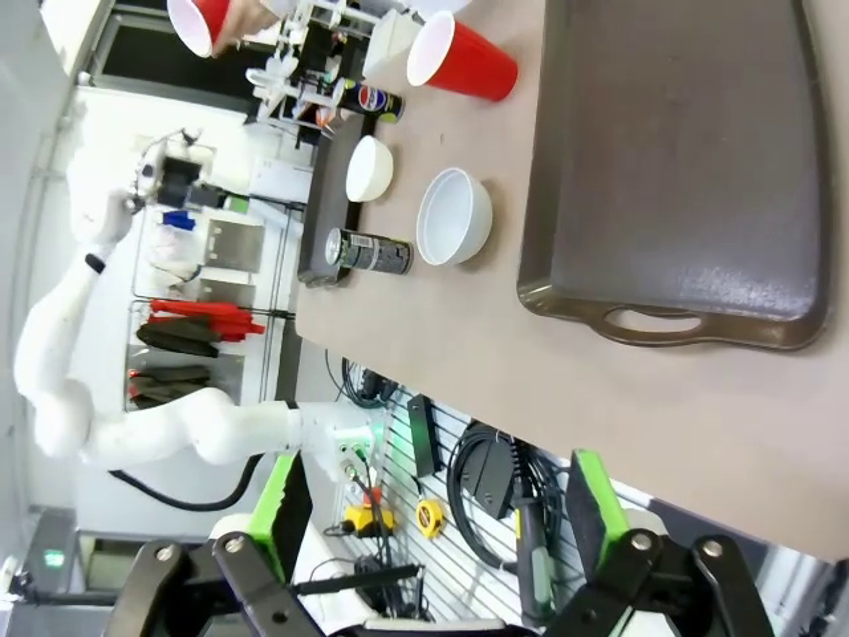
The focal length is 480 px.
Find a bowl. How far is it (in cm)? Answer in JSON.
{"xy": [369, 169], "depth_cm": 75.8}
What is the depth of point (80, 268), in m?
0.658
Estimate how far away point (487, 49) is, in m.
0.475
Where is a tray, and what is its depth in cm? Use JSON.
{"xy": [679, 199], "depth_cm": 32.5}
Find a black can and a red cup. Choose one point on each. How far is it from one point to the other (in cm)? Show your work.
Black can: at (354, 251), depth ≈ 63.7 cm
Red cup: at (453, 59), depth ≈ 45.6 cm
Difference in the image plane ≈ 22.1 cm
Depth difference = 63.7 - 45.6 = 18.1 cm
Total distance = √(difference in the image plane² + depth difference²) = √(22.1² + 18.1²) = 28.6 cm
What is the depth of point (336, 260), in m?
0.638
